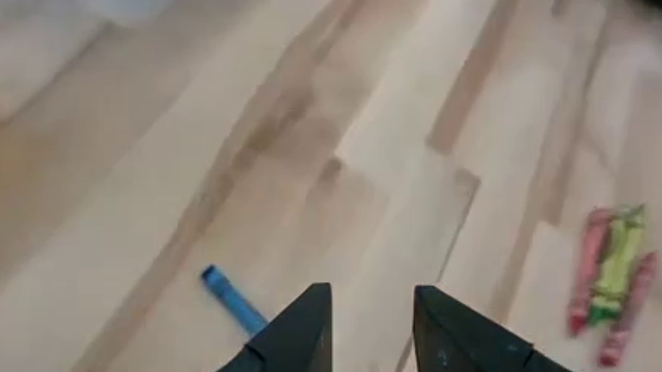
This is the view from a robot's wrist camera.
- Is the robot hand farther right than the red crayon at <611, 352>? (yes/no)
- no
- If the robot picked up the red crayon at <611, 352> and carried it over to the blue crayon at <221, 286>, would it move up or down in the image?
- up
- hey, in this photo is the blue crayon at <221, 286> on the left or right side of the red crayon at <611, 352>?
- left
